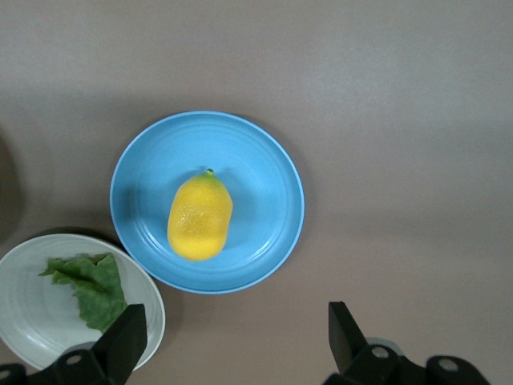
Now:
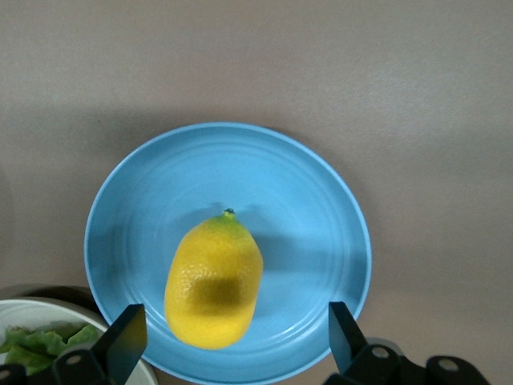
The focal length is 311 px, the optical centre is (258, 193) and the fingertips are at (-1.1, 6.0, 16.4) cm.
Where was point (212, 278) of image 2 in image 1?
[199, 210]
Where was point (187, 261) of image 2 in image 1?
[183, 200]
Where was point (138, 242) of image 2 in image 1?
[146, 194]
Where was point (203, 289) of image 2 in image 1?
[194, 217]
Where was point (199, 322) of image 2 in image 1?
[191, 238]
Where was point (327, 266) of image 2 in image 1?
[276, 209]
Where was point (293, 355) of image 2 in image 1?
[255, 272]
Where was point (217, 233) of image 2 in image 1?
[202, 183]
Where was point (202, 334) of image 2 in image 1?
[192, 247]
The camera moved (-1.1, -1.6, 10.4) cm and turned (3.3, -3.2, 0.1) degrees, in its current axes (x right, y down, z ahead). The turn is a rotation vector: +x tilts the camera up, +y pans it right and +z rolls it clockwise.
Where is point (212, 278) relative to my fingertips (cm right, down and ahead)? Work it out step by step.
Same point in image 1: (199, 210)
Lens distortion: small
Without the rotation = (199, 210) rotated by (-3.3, 3.2, -0.1) degrees = (217, 228)
Parallax in y = 228 - 278 = -50 px
Pixels from centre = 228 - 193 = 35 px
Depth = (focal length × move down - pixels from centre × move ahead) / parallax = (311 × (-1.6) - 35 × 10.4) / (-50) = (-497.6 - 364) / (-50) = -861.6 / (-50) = 17.2 cm
Right of the camera = (x - centre x) × depth / focal length = (212 - 258) × 17.2 / 311 = -2.5 cm
Down from the camera = (y - centre y) × depth / focal length = (278 - 193) × 17.2 / 311 = 4.7 cm
From the fingertips = (right, down, depth) - fingertips = (-2.5, 4.7, 17.2) - (-1.1, 6.0, 16.4) = (-1.4, -1.3, 0.8) cm
Would closing now pinch that exact spot? maybe
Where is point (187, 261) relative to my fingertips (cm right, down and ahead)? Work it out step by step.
Same point in image 1: (183, 200)
Lens distortion: small
Without the rotation = (183, 200) rotated by (-3.3, 3.2, -0.1) degrees = (201, 218)
Parallax in y = 218 - 261 = -43 px
Pixels from centre = 218 - 193 = 25 px
Depth = (focal length × move down - pixels from centre × move ahead) / parallax = (311 × (-1.6) - 25 × 10.4) / (-43) = (-497.6 - 260) / (-43) = -757.6 / (-43) = 17.6 cm
Right of the camera = (x - centre x) × depth / focal length = (187 - 258) × 17.6 / 311 = -4.0 cm
Down from the camera = (y - centre y) × depth / focal length = (261 - 193) × 17.6 / 311 = 3.8 cm
From the fingertips = (right, down, depth) - fingertips = (-4.0, 3.8, 17.6) - (-1.1, 6.0, 16.4) = (-2.9, -2.2, 1.2) cm
Would closing now pinch that exact spot? no
